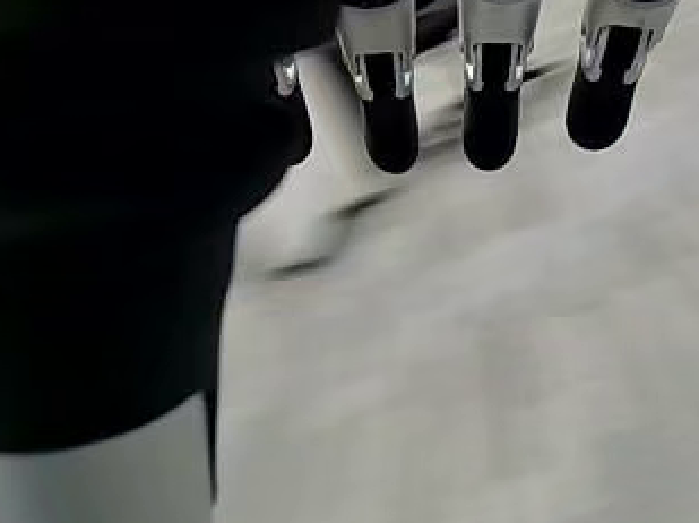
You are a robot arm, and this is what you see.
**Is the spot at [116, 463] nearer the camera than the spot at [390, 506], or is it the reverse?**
the spot at [116, 463]

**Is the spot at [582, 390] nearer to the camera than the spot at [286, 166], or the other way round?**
the spot at [286, 166]

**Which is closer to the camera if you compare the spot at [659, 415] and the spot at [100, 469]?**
the spot at [100, 469]

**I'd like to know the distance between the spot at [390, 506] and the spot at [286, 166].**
roughly 93 cm

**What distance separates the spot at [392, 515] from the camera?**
roughly 92 cm

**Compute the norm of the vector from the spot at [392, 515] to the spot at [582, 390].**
roughly 30 cm

